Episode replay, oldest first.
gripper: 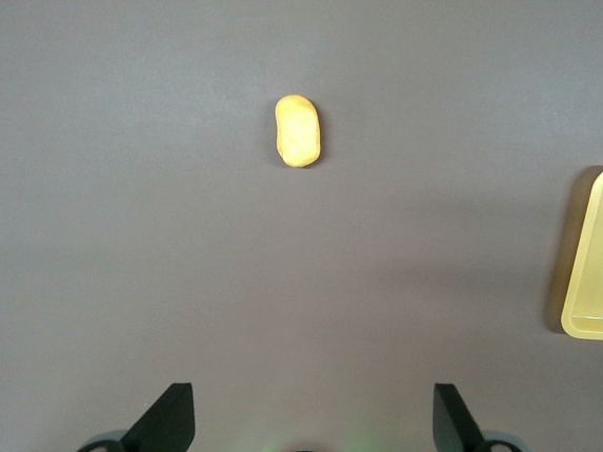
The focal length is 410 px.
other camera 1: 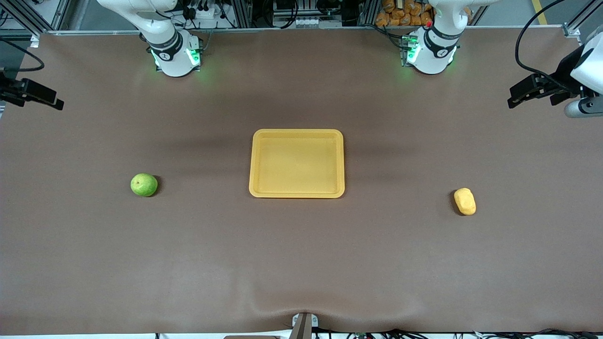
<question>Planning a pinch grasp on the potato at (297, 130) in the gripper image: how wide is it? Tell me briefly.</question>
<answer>About 5.9 cm across.</answer>
